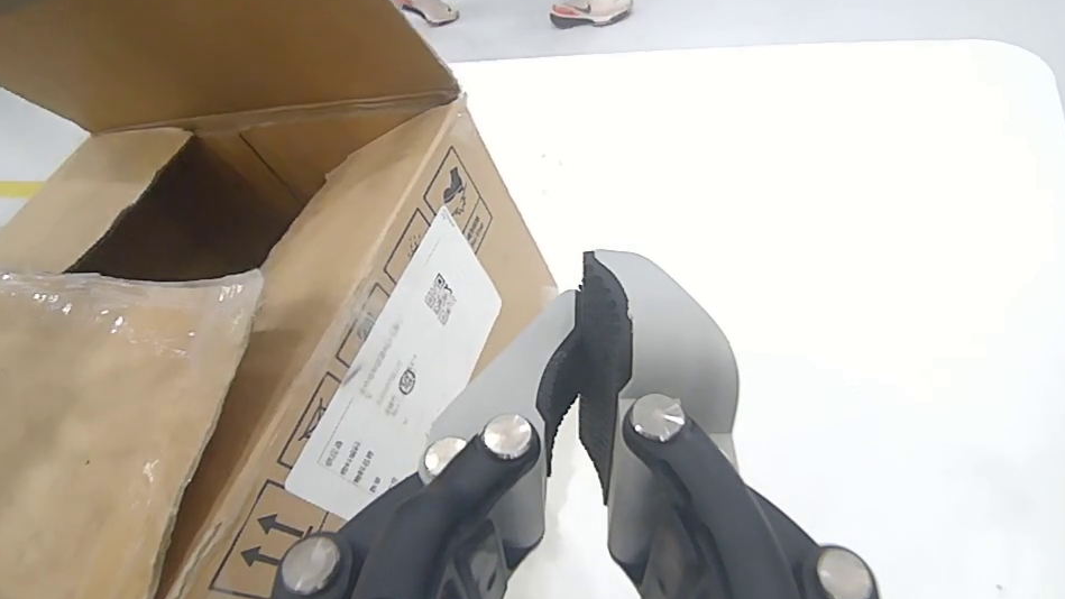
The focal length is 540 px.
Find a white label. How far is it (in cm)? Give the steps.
Location: (416, 358)
Opposite edges: (330, 512), (475, 256)
Size in the image = √((475 − 330)² + (512 − 256)²) = 294 px
True size ≈ 12.0 cm
Distance = focal length × true size / size in the image = 540 × 12.0 / 294 = 22.0 cm
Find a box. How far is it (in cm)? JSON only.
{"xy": [273, 119], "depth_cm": 27.7}
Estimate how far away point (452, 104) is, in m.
0.236
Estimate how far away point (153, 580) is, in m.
0.137
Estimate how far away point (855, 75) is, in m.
0.419
